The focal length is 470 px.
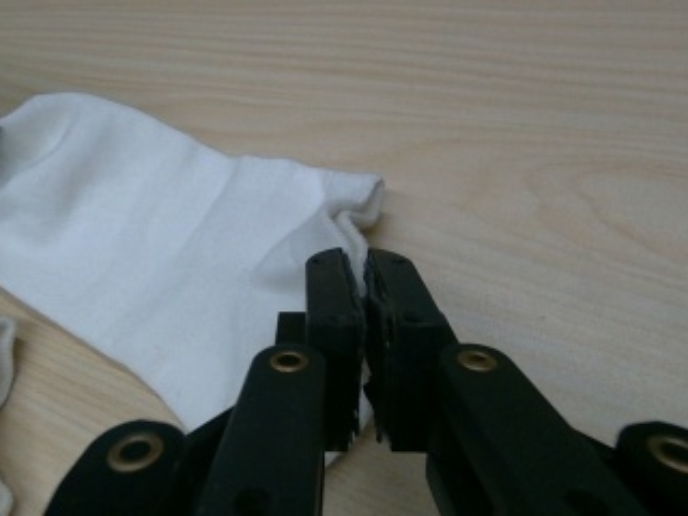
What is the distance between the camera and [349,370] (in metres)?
0.079

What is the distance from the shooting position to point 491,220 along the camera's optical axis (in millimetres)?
143

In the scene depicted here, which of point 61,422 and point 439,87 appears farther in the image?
point 439,87

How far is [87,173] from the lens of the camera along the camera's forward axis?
16.8cm

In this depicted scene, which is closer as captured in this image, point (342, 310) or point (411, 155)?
point (342, 310)

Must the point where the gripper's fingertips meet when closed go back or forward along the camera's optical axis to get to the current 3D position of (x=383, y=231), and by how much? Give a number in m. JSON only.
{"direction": "forward", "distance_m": 0.034}

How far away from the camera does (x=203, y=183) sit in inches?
6.47

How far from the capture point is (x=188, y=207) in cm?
16.1

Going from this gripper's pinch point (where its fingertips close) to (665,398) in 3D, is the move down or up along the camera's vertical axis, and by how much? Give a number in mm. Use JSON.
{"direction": "down", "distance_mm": 24}

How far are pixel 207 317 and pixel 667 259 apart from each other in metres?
0.125

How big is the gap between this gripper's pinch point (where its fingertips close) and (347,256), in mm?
12

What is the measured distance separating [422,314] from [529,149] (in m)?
0.099

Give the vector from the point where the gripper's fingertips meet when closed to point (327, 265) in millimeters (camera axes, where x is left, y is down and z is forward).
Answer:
(5, -7, -16)

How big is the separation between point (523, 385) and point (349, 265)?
0.141 feet

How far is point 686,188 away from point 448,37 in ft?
0.328

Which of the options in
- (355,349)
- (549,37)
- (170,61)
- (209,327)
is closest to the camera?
(355,349)

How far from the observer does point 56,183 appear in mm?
164

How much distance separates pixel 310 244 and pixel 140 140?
0.310 feet

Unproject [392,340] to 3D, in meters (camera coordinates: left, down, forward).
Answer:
(-0.008, 0.013, 0.077)

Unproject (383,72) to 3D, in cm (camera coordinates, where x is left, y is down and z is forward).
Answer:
(-1.5, -7.3, 18.3)

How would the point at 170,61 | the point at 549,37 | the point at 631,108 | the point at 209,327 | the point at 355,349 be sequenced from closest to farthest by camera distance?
the point at 355,349 < the point at 209,327 < the point at 631,108 < the point at 549,37 < the point at 170,61

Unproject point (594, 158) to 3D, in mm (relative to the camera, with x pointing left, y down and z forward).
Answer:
(-77, -31, 149)

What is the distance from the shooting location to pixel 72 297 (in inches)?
5.88

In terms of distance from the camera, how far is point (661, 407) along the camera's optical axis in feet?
0.369

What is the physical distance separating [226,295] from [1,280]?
9.3 centimetres

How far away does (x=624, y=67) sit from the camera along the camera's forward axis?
0.542 feet

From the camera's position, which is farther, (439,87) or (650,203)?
(439,87)
